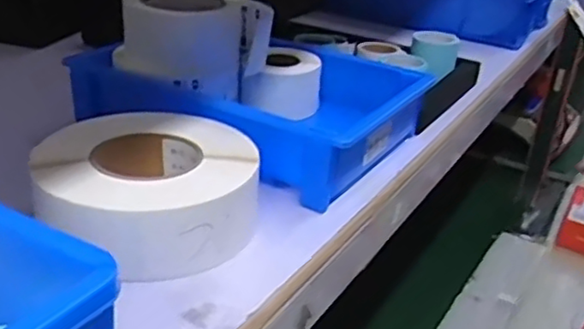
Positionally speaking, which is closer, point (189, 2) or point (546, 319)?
point (189, 2)

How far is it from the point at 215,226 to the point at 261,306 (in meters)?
0.07

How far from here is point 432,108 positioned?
884mm

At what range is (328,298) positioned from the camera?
1.722 feet

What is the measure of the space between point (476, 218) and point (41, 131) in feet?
2.87

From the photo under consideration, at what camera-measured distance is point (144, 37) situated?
0.62m

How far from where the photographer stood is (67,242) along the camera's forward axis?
0.995ft

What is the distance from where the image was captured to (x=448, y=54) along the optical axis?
2.659ft

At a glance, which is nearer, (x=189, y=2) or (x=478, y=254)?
(x=189, y=2)

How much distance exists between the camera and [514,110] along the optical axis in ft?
5.49

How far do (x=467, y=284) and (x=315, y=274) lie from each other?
0.76 meters

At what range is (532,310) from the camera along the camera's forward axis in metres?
1.16

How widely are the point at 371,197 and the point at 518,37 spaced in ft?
2.04

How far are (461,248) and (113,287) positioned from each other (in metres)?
1.03

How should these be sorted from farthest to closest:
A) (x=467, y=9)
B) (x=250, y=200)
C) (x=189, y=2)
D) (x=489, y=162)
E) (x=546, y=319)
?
(x=489, y=162), (x=546, y=319), (x=467, y=9), (x=189, y=2), (x=250, y=200)

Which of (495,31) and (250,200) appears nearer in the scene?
(250,200)

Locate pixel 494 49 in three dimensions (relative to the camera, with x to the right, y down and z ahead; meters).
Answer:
(0.326, -0.186, 1.075)

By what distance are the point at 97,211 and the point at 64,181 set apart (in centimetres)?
3.7

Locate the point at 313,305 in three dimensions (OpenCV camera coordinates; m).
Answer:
(0.016, 0.106, 0.498)

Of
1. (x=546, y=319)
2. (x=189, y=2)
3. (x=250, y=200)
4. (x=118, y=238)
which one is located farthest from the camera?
(x=546, y=319)

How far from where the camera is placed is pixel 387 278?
1067 mm

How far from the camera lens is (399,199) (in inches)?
25.37

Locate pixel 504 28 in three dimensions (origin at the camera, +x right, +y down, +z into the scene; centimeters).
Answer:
(33.6, -21.4, 105.3)
